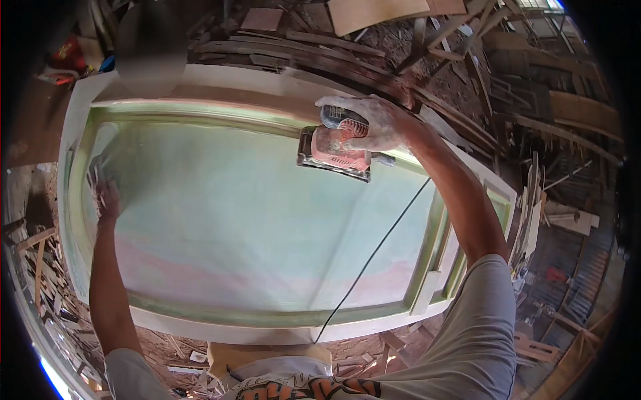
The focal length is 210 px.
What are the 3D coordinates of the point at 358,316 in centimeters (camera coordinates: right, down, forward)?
(14.3, 38.1, 64.2)

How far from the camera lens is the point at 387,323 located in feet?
2.145

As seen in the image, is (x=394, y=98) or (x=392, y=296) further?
(x=394, y=98)

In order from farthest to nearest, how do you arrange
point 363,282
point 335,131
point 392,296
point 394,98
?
point 394,98 → point 392,296 → point 363,282 → point 335,131

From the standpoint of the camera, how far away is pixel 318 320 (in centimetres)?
55.9

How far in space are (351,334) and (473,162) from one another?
85.5 centimetres

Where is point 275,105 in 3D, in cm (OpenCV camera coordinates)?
(-9.4, -23.0, 41.0)

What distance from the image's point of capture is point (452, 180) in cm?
27.2

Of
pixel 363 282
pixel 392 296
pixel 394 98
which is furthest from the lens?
pixel 394 98

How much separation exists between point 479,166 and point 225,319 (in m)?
1.135

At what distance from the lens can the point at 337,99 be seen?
320mm

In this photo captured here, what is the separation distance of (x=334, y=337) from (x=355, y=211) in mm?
421

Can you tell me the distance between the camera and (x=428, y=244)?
65.6 centimetres

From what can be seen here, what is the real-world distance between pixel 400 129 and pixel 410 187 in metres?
0.315

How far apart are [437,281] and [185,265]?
0.856 meters

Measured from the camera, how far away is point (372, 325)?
0.628 meters

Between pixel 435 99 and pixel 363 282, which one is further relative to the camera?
pixel 435 99

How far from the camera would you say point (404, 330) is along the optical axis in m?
2.021

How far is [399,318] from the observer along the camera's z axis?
0.677 m

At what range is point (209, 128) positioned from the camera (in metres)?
0.380

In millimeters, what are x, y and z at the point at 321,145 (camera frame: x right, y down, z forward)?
(7, -126, 399)

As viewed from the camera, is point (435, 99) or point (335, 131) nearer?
point (335, 131)

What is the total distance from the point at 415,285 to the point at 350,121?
63.9cm
